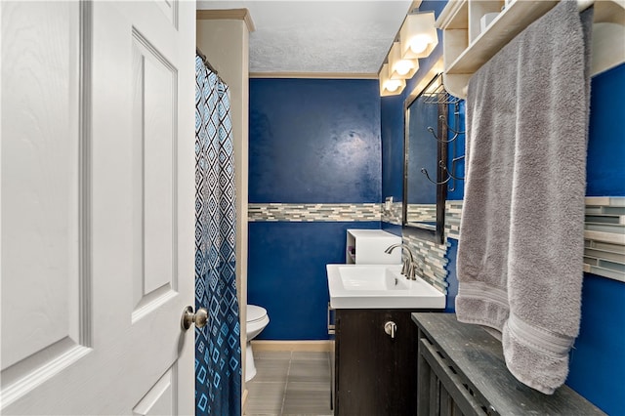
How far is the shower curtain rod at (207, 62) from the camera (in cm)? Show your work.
Endpoints: (196, 48), (218, 74)
Actual span ~ 14.9 cm
Span in pixels = sqrt((218 - 196)**2 + (74 - 48)**2) = 34 px
Focal length ~ 340 px
Distance = focal length * actual span / span in pixels = 340 * 14.9 / 34 = 149.0 cm
